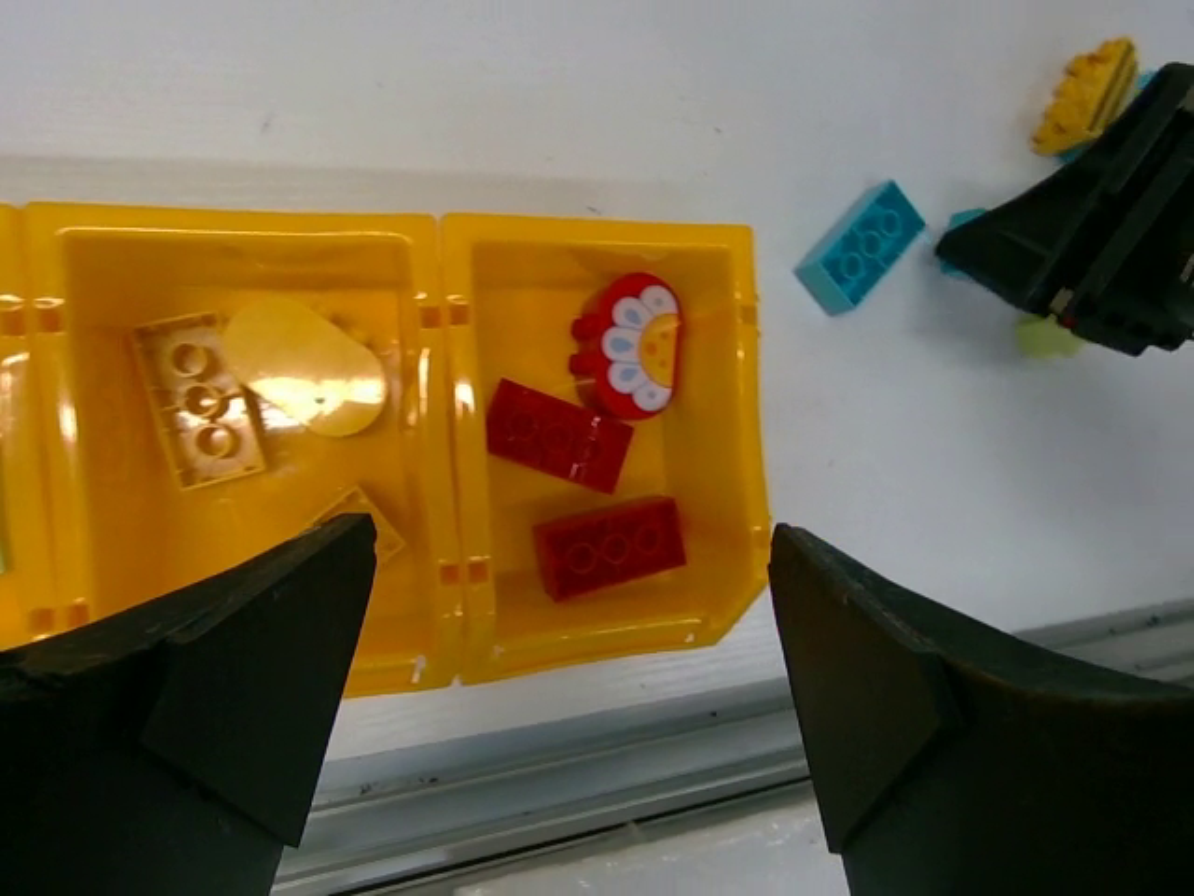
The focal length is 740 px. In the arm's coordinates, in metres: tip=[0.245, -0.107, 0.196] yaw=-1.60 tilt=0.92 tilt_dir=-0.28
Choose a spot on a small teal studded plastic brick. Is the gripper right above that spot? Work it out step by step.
Small teal studded plastic brick: at (881, 224)
Spot straight below the gripper: (481, 502)
Offset right in the picture ~ 0.207 m
Offset up in the picture ~ 0.133 m
Picture right, in the arm's axes = (cos(yaw), sin(yaw)) = (cos(-1.60), sin(-1.60)) = (-0.029, -1.000)
Picture up, in the arm's axes = (-sin(yaw), cos(yaw)) = (1.000, -0.029)
Move = offset right * picture right + offset up * picture up = 0.207 * (-0.029, -1.000) + 0.133 * (1.000, -0.029) = (0.127, -0.211) m
Goal = tip + move = (0.245, -0.107) + (0.127, -0.211) = (0.372, -0.318) m
Distance to move = sqrt(0.127**2 + (-0.211)**2) = 0.246 m
Lined up (within 0.02 m)? 0.246 >= 0.02, so no
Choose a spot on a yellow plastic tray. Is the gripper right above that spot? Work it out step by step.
Yellow plastic tray: at (519, 275)
Spot straight below the gripper: (481, 502)
Offset right in the picture ~ 0.021 m
Offset up in the picture ~ 0.090 m
Picture right, in the arm's axes = (cos(yaw), sin(yaw)) = (cos(-1.60), sin(-1.60)) = (-0.029, -1.000)
Picture up, in the arm's axes = (-sin(yaw), cos(yaw)) = (1.000, -0.029)
Move = offset right * picture right + offset up * picture up = 0.021 * (-0.029, -1.000) + 0.090 * (1.000, -0.029) = (0.089, -0.024) m
Goal = tip + move = (0.245, -0.107) + (0.089, -0.024) = (0.334, -0.131) m
Distance to move = sqrt(0.089**2 + (-0.024)**2) = 0.092 m
Lined up (within 0.02 m)? 0.092 >= 0.02, so no
